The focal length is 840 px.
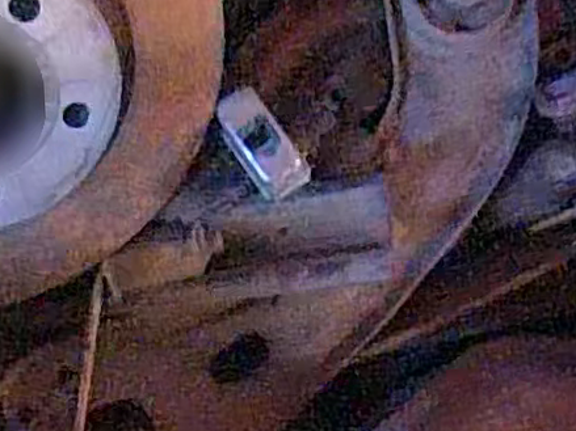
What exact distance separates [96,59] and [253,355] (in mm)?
237

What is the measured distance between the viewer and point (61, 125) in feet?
1.486

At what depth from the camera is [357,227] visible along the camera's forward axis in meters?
0.552

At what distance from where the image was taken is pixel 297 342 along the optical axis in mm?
577

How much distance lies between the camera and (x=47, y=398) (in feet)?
1.860

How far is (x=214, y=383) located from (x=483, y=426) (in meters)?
0.183

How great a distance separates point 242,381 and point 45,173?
0.673 ft

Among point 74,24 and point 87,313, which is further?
point 87,313

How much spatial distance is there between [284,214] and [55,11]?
19.9 cm

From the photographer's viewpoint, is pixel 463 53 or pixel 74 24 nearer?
pixel 74 24

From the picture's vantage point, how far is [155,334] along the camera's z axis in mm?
566

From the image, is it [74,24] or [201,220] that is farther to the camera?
[201,220]

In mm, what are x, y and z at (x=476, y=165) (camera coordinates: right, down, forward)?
(133, -35, 593)

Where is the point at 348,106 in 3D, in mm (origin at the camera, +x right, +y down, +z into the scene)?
(42, -75, 580)

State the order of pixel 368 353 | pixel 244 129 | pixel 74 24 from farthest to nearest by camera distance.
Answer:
pixel 368 353 → pixel 244 129 → pixel 74 24

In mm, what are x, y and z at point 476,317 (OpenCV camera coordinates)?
(136, 74, 603)

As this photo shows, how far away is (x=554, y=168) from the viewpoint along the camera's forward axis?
594mm

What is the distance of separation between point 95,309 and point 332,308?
161mm

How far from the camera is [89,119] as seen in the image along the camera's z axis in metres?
0.460

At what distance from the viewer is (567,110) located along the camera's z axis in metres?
0.574

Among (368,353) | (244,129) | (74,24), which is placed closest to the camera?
(74,24)

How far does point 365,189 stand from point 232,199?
0.289ft

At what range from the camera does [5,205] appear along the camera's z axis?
0.463 meters
